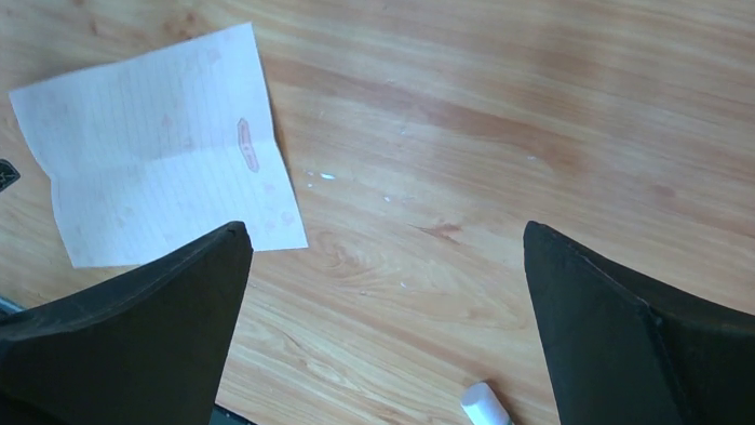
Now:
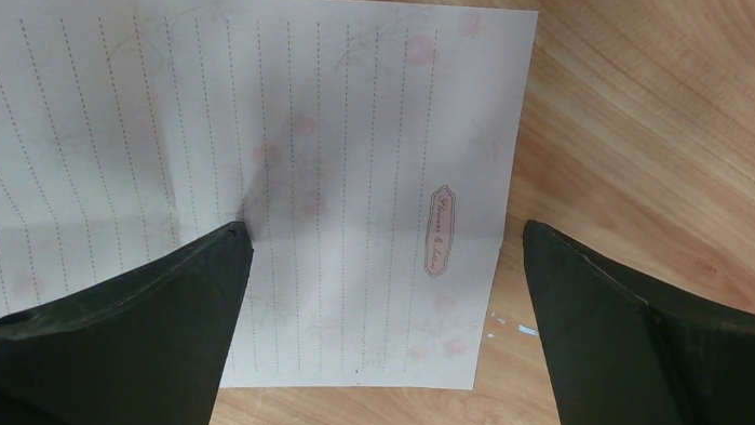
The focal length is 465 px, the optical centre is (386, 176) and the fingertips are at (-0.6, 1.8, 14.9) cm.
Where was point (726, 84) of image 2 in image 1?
out of view
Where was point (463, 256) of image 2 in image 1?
[263, 155]
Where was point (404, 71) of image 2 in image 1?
[210, 67]
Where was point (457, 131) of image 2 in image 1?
[237, 86]
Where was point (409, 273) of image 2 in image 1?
[244, 173]
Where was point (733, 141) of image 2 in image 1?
[365, 21]
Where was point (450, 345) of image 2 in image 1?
[284, 217]
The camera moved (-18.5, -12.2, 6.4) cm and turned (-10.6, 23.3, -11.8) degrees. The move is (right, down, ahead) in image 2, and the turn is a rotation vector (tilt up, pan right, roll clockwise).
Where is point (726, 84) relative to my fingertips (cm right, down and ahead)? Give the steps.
Match in image 1: out of view, so can't triangulate
Depth by eye ≈ 13.2 cm
Right of the camera = (x − centre x) × depth ÷ focal length = (726 − 386) × 13.2 ÷ 465 = 9.7 cm
Down from the camera = (y − centre y) × depth ÷ focal length = (84 − 176) × 13.2 ÷ 465 = -2.6 cm
Offset = (right, down, depth) − fingertips = (9.7, -2.6, 13.2) − (-0.6, 1.8, 14.9) = (10.3, -4.4, -1.7) cm
Between the fingers? no
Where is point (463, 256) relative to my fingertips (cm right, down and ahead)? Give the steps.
Match in image 1: (263, 155)
Lens distortion: small
With the camera's turn undone = (263, 155) rotated by (10.6, -23.3, 11.8) degrees = (33, -4)
Disparity in x = 33 − 463 = -430 px
Pixels from centre = 33 − 386 = -353 px
Depth = (focal length × move right − pixels from centre × move ahead) ÷ disparity = (465 × (-18.5) − (-353) × 6.4) ÷ (-430) = (-8602.5 − (-2259.2)) ÷ (-430) = -6343.3 ÷ (-430) = 14.8 cm
Right of the camera = (x − centre x) × depth ÷ focal length = (463 − 386) × 14.8 ÷ 465 = 2.5 cm
Down from the camera = (y − centre y) × depth ÷ focal length = (256 − 176) × 14.8 ÷ 465 = 2.5 cm
Offset = (right, down, depth) − fingertips = (2.5, 2.5, 14.8) − (-0.6, 1.8, 14.9) = (3.1, 0.7, -0.1) cm
Between the fingers? maybe
